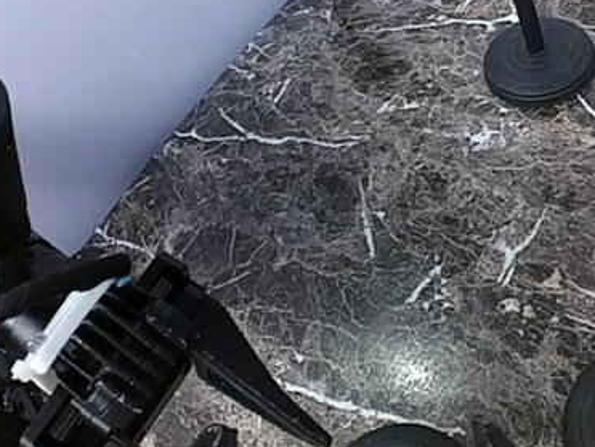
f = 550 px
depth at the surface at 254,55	0.707 metres
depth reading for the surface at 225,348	0.212 metres
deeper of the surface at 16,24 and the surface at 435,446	the surface at 16,24
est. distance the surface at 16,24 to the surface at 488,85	0.526 metres
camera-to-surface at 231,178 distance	0.591 metres
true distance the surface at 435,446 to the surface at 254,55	0.545 metres
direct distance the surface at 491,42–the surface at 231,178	0.305 metres
